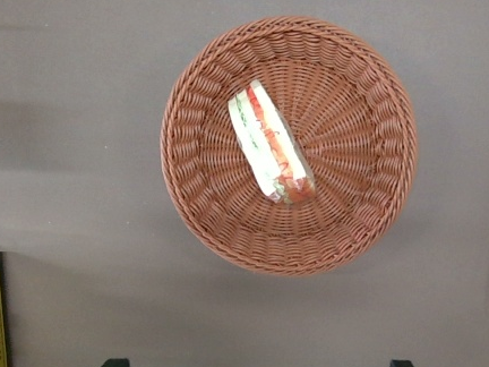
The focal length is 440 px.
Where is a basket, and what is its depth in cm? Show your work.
Position in the image: (361, 164)
Edges: (160, 146), (417, 146)
Apparent size = 417 - 160 = 257 px
Actual size ≈ 29.1 cm
Depth = focal length × actual size / apparent size = 440 × 29.1 / 257 = 49.8 cm
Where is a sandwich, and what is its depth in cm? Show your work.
Position in the image: (268, 144)
Edges: (245, 156), (290, 133)
Apparent size = √((290 - 245)² + (156 - 133)²) = 51 px
Actual size ≈ 5.2 cm
Depth = focal length × actual size / apparent size = 440 × 5.2 / 51 = 44.9 cm
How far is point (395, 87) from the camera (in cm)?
48.1
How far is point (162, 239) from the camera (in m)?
0.580
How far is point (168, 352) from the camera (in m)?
0.617
